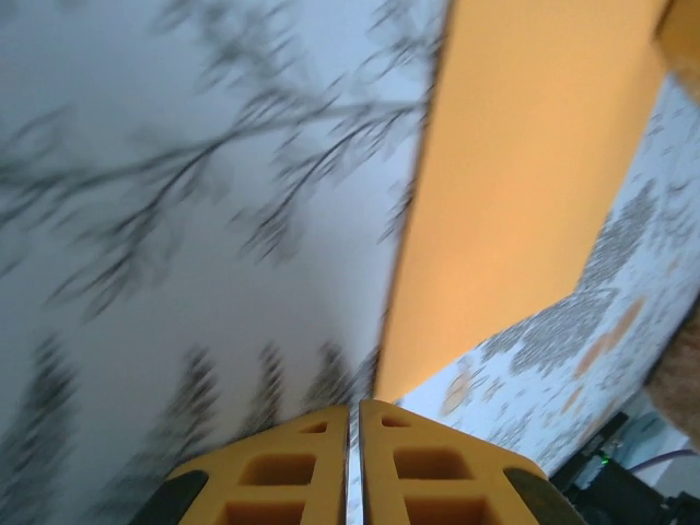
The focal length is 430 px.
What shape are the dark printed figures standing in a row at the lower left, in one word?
Trees
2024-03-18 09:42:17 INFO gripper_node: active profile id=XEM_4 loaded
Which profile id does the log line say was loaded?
The id is XEM_4.
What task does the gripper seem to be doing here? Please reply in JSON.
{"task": "unclear, possibly approaching or handling a flat orange-yellow sheet-like object on a patterned surface", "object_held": "none clearly visible"}
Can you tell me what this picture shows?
A slightly blurry close-up shows two yellow gripper fingers near a flat orange-yellow object, with a pale surface printed with dark branches and trees on one side and another patterned white surface on the other.
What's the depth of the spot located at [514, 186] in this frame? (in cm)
9.5 cm
